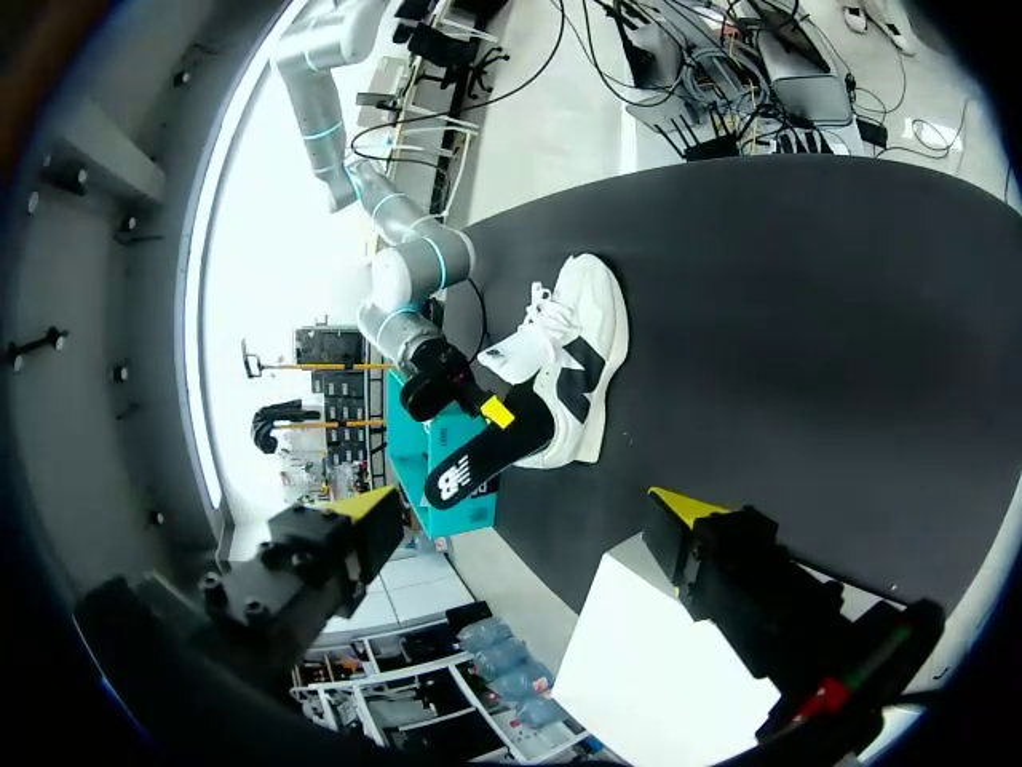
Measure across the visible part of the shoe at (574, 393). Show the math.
Real span ~ 25.1 cm
Edges: (535, 284), (597, 458)
Span in the image = sqrt((597 - 535)**2 + (458 - 284)**2) = 185 px
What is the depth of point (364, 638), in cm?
204.8
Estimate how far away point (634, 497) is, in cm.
40.1
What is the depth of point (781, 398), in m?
0.247
